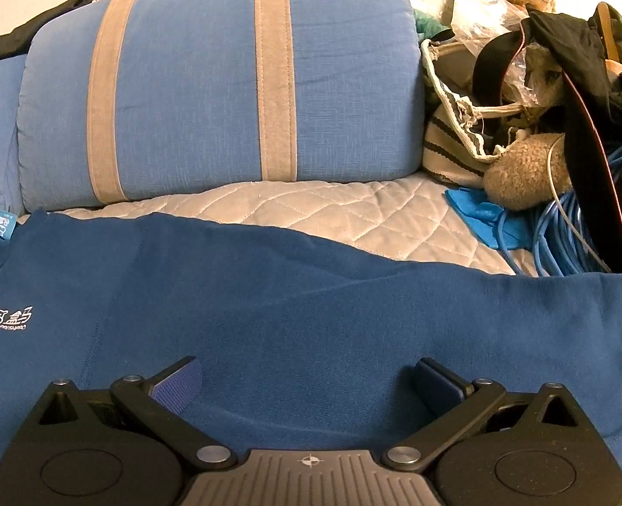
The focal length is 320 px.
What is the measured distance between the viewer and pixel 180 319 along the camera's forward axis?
168mm

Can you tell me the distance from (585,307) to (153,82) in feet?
1.499

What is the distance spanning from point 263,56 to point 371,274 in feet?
0.927

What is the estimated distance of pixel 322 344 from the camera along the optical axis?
152 millimetres

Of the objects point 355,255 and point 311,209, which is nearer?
point 355,255

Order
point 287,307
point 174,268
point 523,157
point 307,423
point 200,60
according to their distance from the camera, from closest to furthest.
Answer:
point 307,423 < point 287,307 < point 174,268 < point 523,157 < point 200,60

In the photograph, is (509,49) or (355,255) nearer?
(355,255)

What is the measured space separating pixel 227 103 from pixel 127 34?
0.182 meters

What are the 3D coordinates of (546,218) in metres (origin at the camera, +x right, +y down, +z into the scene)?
(0.214, -0.037, 0.239)

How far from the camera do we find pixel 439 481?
0.044 meters

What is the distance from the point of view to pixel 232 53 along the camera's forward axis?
0.315 metres

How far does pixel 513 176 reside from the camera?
0.276 meters

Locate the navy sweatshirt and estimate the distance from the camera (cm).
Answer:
[314, 311], 17.1 cm

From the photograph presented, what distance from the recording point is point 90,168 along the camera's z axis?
33.0 centimetres

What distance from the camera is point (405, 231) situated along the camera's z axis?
0.275 metres

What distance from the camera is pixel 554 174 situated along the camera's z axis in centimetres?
23.7

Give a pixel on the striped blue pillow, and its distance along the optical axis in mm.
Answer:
[210,94], 325 mm

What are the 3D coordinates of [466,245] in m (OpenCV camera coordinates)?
(0.134, -0.008, 0.259)

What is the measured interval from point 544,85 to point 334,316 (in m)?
0.377
